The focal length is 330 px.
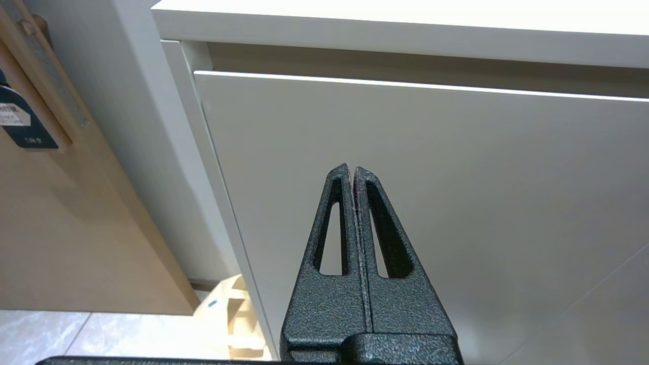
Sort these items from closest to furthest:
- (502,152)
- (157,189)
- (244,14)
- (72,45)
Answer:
(244,14)
(502,152)
(72,45)
(157,189)

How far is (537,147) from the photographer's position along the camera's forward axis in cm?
33.4

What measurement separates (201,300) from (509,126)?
1.13 meters

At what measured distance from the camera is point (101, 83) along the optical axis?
0.65m

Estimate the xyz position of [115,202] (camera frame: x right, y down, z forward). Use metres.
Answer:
(-0.491, 0.035, 0.765)

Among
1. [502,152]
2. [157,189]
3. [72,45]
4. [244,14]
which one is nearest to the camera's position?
[244,14]

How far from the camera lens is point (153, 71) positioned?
62.9 centimetres

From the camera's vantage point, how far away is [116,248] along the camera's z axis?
910 millimetres

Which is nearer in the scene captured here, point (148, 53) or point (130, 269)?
point (148, 53)

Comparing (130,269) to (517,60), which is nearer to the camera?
(517,60)

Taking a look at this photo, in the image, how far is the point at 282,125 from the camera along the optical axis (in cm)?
33.6

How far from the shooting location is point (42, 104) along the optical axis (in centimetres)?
57.7

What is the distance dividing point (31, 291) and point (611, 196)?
1586 mm

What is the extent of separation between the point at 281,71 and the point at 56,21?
53.9 centimetres

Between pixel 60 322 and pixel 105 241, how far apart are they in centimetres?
57.6

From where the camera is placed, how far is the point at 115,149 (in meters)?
0.77

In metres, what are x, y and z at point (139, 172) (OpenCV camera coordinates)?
(-0.471, -0.038, 0.828)

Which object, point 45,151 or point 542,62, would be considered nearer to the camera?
point 542,62

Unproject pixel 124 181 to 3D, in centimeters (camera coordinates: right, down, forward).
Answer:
(-47.0, -1.4, 76.7)

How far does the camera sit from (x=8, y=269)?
1.02 metres

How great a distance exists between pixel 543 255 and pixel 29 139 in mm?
906

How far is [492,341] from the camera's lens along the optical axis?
1.796 ft

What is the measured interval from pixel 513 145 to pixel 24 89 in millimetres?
734
